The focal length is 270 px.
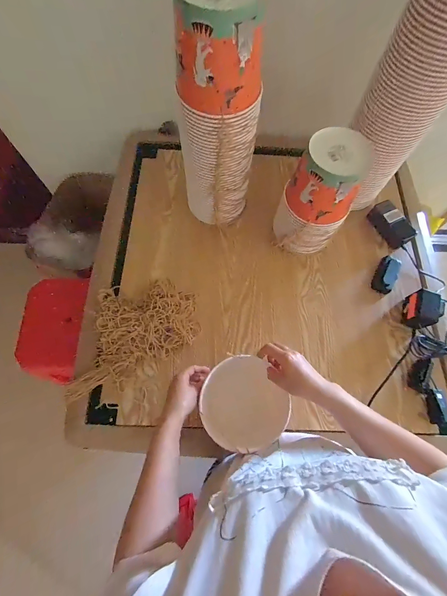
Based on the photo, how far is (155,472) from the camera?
1.353 feet

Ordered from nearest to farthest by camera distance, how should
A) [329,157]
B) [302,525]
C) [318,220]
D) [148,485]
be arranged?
[302,525], [148,485], [329,157], [318,220]

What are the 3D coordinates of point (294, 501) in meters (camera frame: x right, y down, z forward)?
(0.073, 0.207, 0.275)

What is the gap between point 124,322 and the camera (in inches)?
24.53

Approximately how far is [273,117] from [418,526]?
32.82 inches

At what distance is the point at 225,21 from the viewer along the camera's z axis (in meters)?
0.369

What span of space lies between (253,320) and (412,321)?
0.383m

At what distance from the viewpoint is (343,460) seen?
0.319 metres

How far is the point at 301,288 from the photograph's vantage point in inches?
27.74

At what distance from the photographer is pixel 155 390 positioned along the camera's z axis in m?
0.610

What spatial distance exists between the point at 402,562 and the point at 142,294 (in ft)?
2.030

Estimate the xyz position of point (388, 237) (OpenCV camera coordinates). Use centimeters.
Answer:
(46.7, -17.0, 76.4)

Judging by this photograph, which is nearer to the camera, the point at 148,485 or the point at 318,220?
the point at 148,485

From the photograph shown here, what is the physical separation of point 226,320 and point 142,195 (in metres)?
0.456

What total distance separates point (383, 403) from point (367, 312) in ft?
0.725

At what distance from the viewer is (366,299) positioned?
0.712m

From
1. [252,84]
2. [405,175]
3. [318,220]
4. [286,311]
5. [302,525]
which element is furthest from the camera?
[405,175]

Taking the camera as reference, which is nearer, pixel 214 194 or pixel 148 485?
pixel 148 485

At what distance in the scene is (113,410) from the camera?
23.39 inches

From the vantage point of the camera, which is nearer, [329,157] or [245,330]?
[329,157]

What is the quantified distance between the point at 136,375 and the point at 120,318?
0.133 meters

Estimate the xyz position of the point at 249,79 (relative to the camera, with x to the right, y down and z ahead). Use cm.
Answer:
(4.3, -35.8, 44.2)

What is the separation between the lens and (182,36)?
1.309 feet
